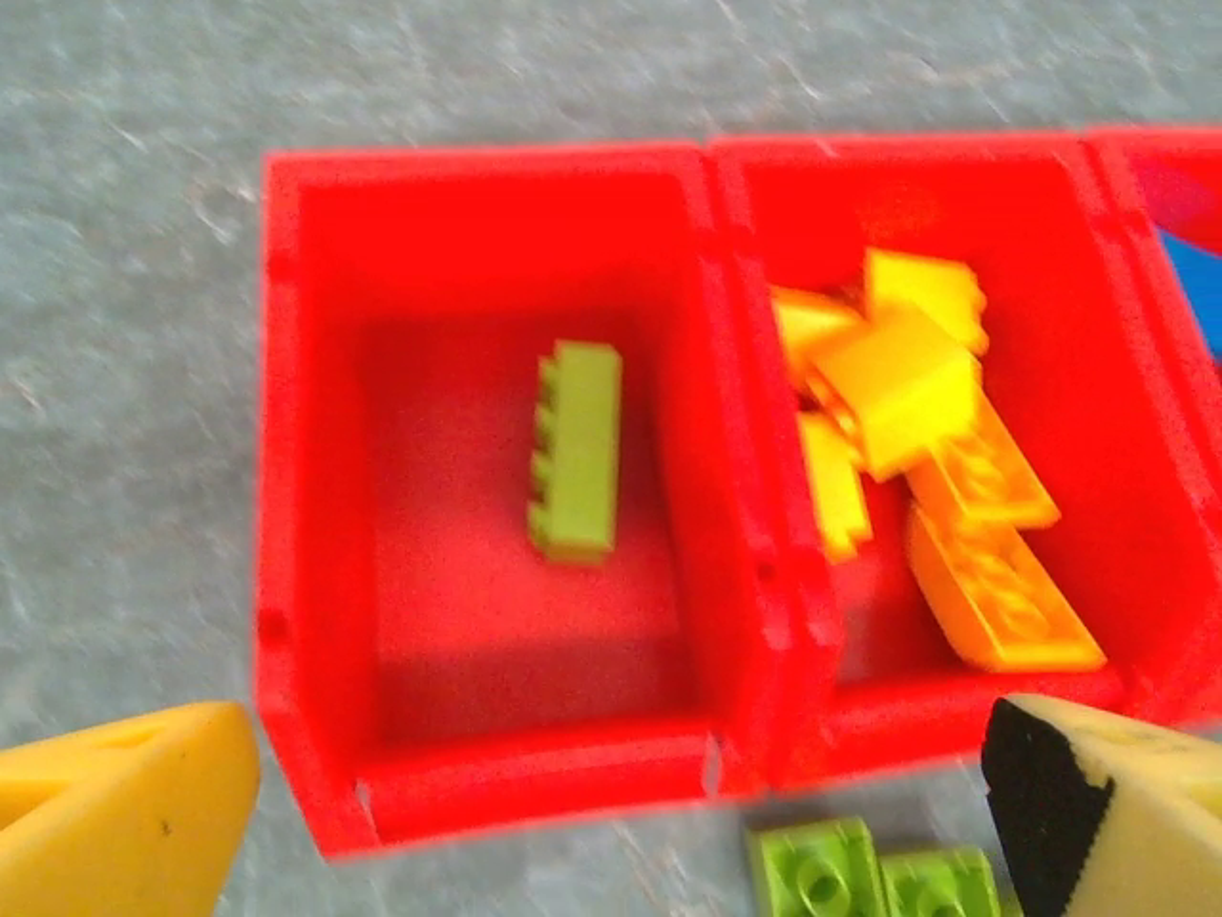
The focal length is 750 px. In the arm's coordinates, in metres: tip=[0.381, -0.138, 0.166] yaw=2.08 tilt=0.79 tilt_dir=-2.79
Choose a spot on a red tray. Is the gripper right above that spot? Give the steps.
Red tray: at (455, 682)
Going straight down, the gripper lands at: (554, 726)
Offset right in the picture: about -0.029 m
Offset up in the picture: about 0.012 m
Picture right, in the arm's axes = (cos(yaw), sin(yaw)) = (cos(2.08), sin(2.08)) = (-0.487, 0.873)
Picture up, in the arm's axes = (-sin(yaw), cos(yaw)) = (-0.873, -0.487)
Move = offset right * picture right + offset up * picture up = -0.029 * (-0.487, 0.873) + 0.012 * (-0.873, -0.487) = (0.004, -0.031) m
Goal = tip + move = (0.381, -0.138) + (0.004, -0.031) = (0.385, -0.169) m
Length of the move = sqrt(0.004^2 + (-0.031)^2) = 0.031 m
Lined up (within 0.02 m)? 0.031 >= 0.02, so no
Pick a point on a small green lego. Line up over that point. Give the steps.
Small green lego: at (940, 883)
Going straight down, the gripper lands at: (554, 726)
Offset right in the picture: about 0.113 m
Offset up in the picture: about -0.045 m
Picture right, in the arm's axes = (cos(yaw), sin(yaw)) = (cos(2.08), sin(2.08)) = (-0.487, 0.873)
Picture up, in the arm's axes = (-sin(yaw), cos(yaw)) = (-0.873, -0.487)
Move = offset right * picture right + offset up * picture up = 0.113 * (-0.487, 0.873) + (-0.045) * (-0.873, -0.487) = (-0.016, 0.121) m
Goal = tip + move = (0.381, -0.138) + (-0.016, 0.121) = (0.365, -0.017) m
Length of the move = sqrt((-0.016)^2 + 0.121^2) = 0.122 m
Lined up already (within 0.02 m)? 0.122 >= 0.02, so no
